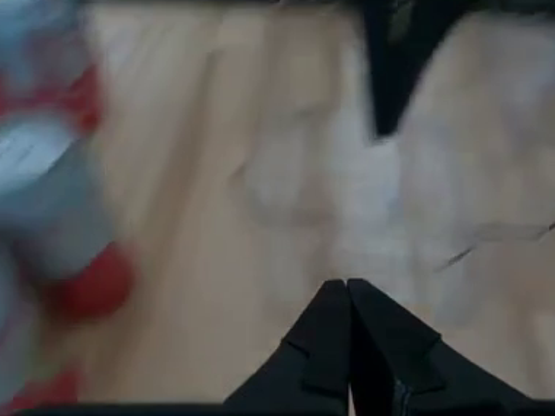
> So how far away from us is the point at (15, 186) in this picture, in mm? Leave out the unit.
227
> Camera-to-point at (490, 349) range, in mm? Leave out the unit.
291
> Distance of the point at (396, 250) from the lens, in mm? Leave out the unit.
346
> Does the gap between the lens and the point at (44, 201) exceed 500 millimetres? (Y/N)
N.
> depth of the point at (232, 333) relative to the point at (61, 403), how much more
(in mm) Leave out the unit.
47
